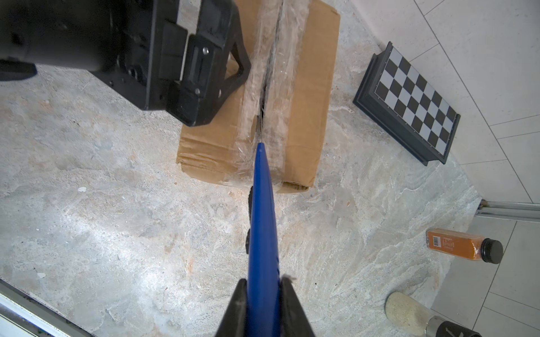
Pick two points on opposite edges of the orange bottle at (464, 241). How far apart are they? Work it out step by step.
Actual span ≈ 4.7 cm
Endpoints: (462, 257), (466, 233)
Span in pixels = √((466 - 462)² + (257 - 233)²) = 24 px
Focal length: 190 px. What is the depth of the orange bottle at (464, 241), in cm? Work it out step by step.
Distance from the camera = focal length · actual span / span in pixels = 190 · 4.7 / 24 = 37.2 cm
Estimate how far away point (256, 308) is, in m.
0.068
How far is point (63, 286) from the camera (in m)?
0.250
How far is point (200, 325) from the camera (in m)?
0.299
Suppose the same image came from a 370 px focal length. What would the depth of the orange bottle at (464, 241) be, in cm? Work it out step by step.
Distance from the camera = focal length · actual span / span in pixels = 370 · 4.7 / 24 = 72.5 cm
